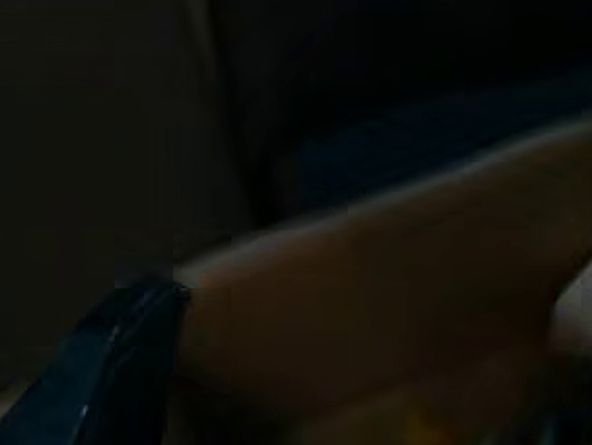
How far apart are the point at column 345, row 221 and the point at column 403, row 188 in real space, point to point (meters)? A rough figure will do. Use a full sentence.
The point at column 345, row 221 and the point at column 403, row 188 sit about 0.03 m from each other.
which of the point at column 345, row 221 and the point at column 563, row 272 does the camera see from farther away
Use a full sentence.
Of the point at column 345, row 221 and the point at column 563, row 272, the camera is farther from the point at column 563, row 272.
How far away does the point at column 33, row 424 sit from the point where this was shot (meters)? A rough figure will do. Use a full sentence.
The estimated depth of the point at column 33, row 424 from the camera is 0.08 m.
